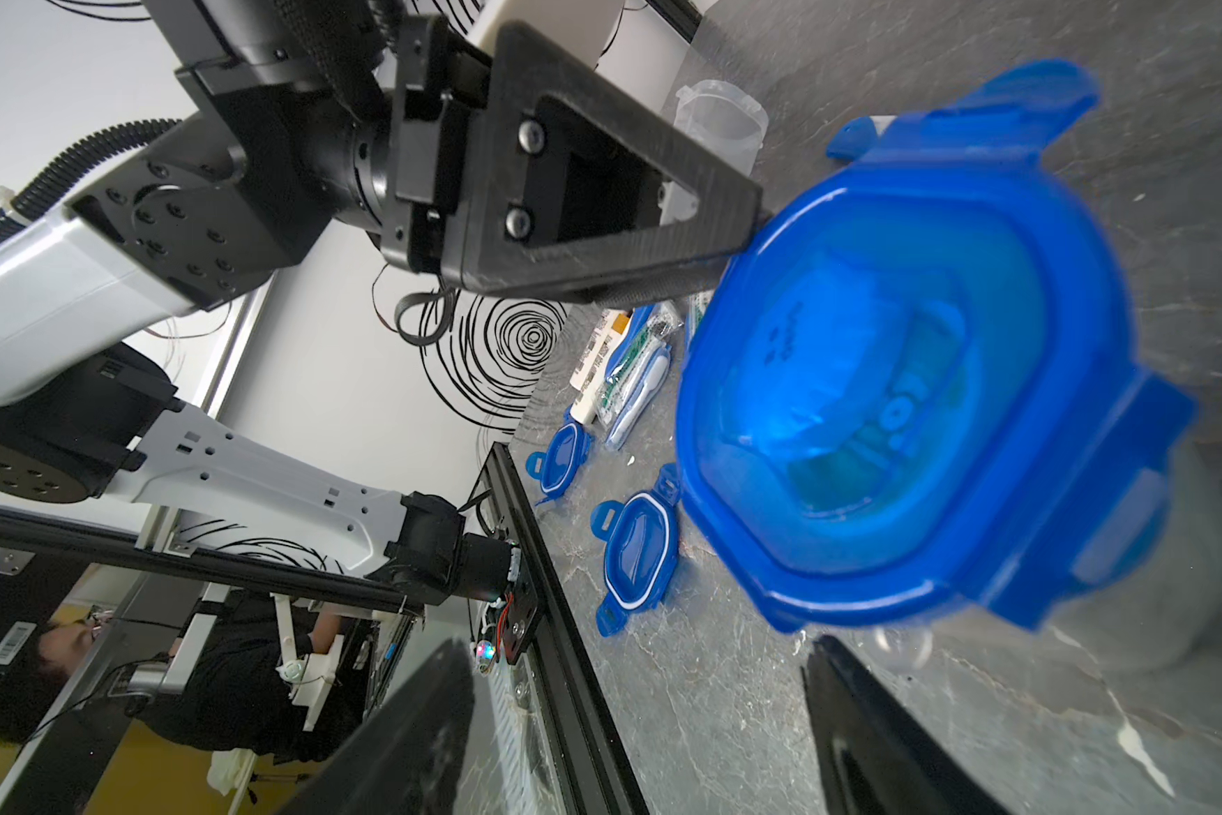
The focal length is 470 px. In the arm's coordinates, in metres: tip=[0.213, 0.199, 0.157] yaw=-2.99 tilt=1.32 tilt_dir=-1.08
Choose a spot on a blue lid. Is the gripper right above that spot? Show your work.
Blue lid: at (858, 310)
Spot straight below the gripper: (979, 729)
Offset right in the picture ≈ 0.063 m, ignoring height (the point only appears left of the landing spot because of the viewpoint)
Offset up in the picture ≈ 0.045 m
Picture right, in the arm's axes = (cos(yaw), sin(yaw)) = (cos(-2.99), sin(-2.99)) = (-0.989, -0.151)
Picture up, in the arm's axes = (-sin(yaw), cos(yaw)) = (0.151, -0.989)
Move = offset right × picture right + offset up × picture up = 0.063 × (-0.989, -0.151) + 0.045 × (0.151, -0.989) = (-0.056, -0.054) m
Target = tip + move = (0.213, 0.199) + (-0.056, -0.054) = (0.157, 0.145) m
Length of the move = √((-0.056)² + (-0.054)²) = 0.078 m
Lined up (within 0.02 m)? 0.078 ≥ 0.02, so no
